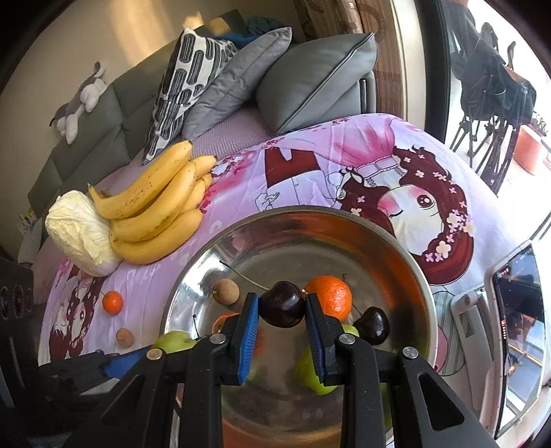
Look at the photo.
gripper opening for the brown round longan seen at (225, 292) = 1.1 inches
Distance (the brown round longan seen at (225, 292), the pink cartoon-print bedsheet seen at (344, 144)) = 11.0 inches
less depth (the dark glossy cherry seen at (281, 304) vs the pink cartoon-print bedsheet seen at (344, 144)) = the dark glossy cherry
